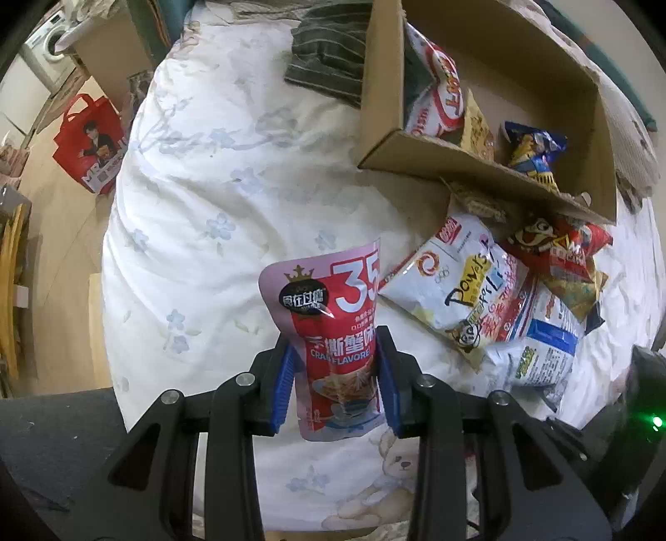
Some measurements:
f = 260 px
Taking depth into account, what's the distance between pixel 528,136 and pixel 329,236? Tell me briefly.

The distance of pixel 528,136 from pixel 329,236 is about 22.0 cm.

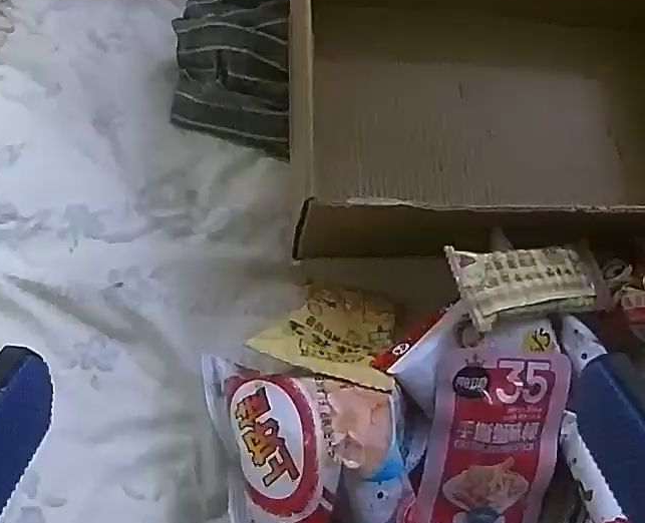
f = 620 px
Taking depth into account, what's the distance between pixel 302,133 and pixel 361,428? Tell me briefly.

The distance of pixel 302,133 from pixel 361,428 is about 13.5 cm.

